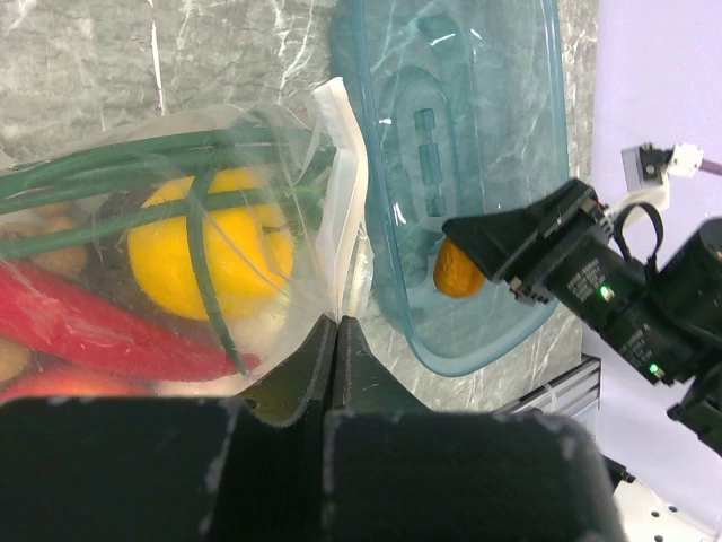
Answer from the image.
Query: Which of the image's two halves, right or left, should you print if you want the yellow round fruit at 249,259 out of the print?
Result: right
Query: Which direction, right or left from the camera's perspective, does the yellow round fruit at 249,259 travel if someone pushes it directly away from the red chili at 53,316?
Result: right
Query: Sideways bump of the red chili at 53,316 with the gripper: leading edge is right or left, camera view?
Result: left
